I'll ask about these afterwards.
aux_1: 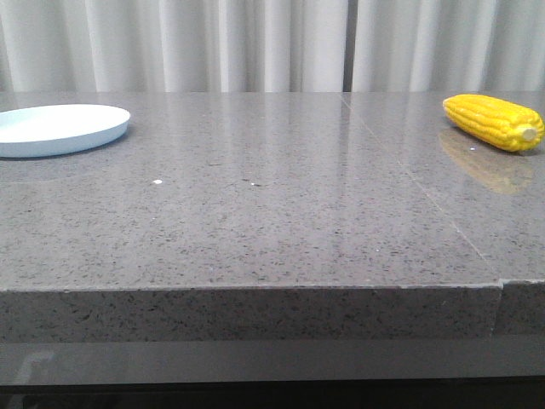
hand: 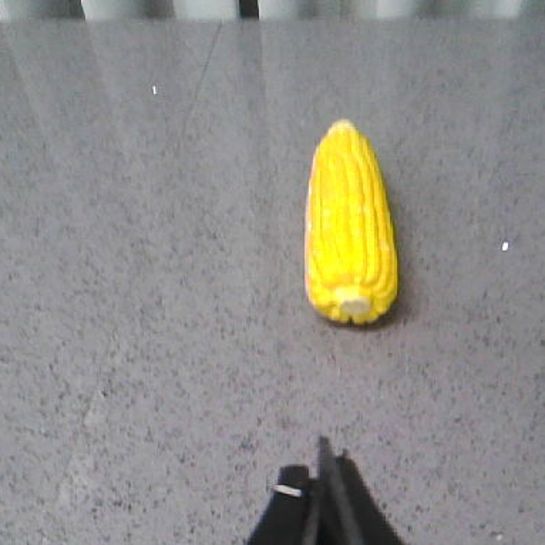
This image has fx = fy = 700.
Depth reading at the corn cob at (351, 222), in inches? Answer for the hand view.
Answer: About 15.2 inches from the camera.
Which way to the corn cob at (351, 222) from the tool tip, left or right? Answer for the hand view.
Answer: The answer is right.
